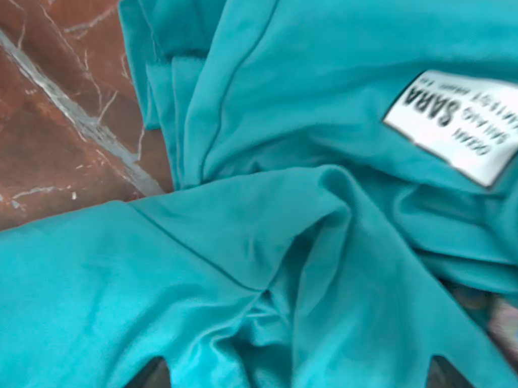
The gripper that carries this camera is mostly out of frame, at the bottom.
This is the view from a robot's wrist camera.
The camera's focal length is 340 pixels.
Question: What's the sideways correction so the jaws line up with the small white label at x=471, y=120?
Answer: 61 mm right

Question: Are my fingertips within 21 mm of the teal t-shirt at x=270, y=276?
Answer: No

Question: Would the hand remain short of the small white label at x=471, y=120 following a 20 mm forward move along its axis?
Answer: Yes

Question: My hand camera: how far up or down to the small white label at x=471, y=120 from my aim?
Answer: 54 mm up

